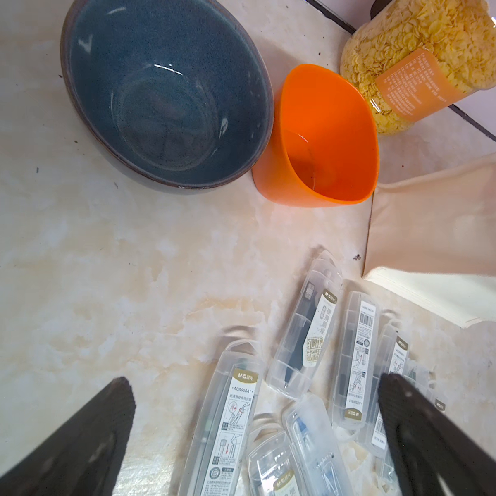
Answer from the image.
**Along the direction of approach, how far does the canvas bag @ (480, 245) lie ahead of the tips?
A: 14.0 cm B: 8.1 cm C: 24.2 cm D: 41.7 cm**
A

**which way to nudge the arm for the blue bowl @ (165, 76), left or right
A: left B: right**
A

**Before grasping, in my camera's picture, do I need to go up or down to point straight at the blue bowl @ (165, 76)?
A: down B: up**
B

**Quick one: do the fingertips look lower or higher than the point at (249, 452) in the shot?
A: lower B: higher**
B

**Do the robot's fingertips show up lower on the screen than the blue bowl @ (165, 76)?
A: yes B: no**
A

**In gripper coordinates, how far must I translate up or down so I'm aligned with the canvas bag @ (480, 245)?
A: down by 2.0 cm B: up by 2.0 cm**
A

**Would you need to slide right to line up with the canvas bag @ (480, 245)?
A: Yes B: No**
A

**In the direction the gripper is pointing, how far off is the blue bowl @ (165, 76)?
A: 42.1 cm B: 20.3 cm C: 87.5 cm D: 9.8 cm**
B

